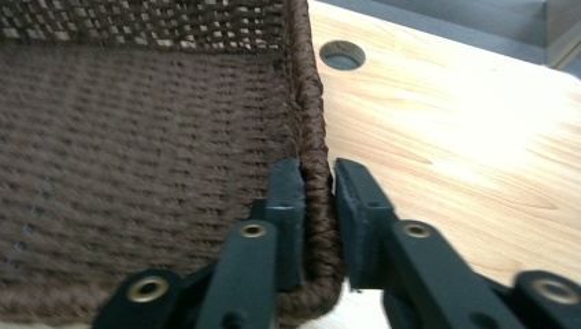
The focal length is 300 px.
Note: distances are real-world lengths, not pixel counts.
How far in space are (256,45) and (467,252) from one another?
0.249 metres

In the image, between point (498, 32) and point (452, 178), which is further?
point (498, 32)

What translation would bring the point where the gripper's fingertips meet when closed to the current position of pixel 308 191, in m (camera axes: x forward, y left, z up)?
(-0.011, 0.002, -0.003)

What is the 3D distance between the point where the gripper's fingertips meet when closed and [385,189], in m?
0.139

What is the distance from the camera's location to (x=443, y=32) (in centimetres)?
135.7

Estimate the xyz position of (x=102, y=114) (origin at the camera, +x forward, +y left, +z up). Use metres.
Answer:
(0.250, 0.159, 0.042)

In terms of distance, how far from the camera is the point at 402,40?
1.099 feet

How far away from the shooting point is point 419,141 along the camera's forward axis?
0.853 ft

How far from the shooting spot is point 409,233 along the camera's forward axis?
69 millimetres

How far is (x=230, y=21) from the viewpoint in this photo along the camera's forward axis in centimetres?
27.0

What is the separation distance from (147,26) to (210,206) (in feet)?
0.624

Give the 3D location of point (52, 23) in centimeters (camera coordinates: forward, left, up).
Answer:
(28.1, 22.5, 13.3)

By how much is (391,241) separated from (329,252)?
24 mm

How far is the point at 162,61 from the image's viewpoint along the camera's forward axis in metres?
0.283

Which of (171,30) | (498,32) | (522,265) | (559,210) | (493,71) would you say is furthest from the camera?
(498,32)

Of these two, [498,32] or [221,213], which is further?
[498,32]

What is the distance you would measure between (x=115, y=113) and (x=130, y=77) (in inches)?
1.65

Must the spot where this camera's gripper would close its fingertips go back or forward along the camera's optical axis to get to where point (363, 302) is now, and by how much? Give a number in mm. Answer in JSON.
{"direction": "forward", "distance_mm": 78}

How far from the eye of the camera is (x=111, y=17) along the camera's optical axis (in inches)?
10.75

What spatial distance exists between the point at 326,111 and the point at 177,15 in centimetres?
16.2

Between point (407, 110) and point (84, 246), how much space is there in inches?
11.00

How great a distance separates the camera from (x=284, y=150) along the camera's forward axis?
0.238m

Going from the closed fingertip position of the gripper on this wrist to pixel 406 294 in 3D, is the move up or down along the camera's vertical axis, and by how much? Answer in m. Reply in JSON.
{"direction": "down", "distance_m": 0.020}

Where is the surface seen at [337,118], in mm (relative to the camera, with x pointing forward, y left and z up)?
(270, -43, 41)

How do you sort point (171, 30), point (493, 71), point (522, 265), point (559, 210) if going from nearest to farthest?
1. point (522, 265)
2. point (559, 210)
3. point (171, 30)
4. point (493, 71)

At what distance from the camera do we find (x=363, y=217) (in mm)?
74
